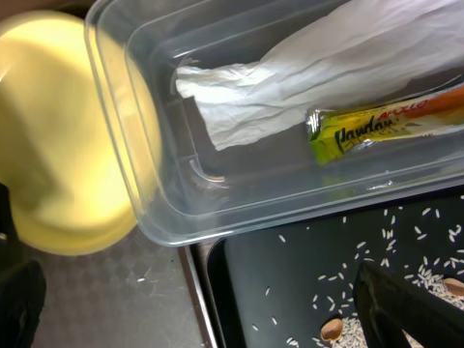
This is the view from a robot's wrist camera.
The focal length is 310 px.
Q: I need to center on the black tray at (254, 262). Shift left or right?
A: right
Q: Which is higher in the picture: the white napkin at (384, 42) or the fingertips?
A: the white napkin at (384, 42)
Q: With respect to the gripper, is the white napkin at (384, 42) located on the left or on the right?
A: right
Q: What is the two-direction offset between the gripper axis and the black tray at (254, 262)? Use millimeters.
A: 49 millimeters to the right, 105 millimeters down
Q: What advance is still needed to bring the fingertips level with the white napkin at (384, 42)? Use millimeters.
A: 158 millimeters
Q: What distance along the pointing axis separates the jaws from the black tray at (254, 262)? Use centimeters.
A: 13.5 centimeters
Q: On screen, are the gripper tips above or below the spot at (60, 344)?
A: above
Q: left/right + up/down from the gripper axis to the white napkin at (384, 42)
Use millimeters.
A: 127 millimeters to the right, 64 millimeters up
